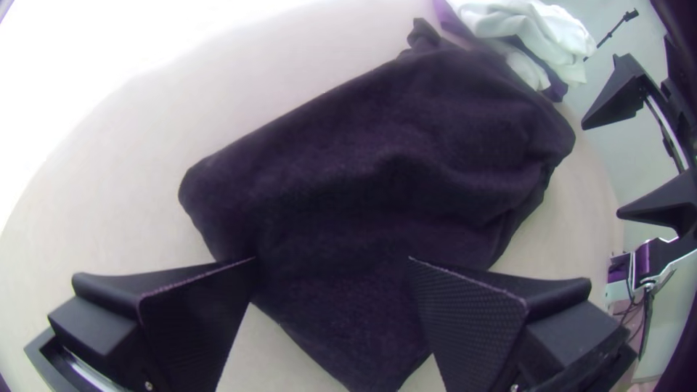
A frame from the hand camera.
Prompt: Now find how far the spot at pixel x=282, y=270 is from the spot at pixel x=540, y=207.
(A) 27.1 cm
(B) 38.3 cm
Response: (A)

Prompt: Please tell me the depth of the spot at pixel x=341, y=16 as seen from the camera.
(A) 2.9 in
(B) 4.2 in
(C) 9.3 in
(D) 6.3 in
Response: (C)

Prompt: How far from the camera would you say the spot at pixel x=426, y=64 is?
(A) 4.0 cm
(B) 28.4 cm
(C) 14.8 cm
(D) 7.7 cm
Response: (C)

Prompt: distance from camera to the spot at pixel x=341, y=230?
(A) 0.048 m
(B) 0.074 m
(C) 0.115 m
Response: (C)

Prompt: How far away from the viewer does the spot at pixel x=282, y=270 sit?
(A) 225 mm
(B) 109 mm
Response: (B)

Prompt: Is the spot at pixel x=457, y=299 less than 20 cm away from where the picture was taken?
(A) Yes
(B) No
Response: (A)

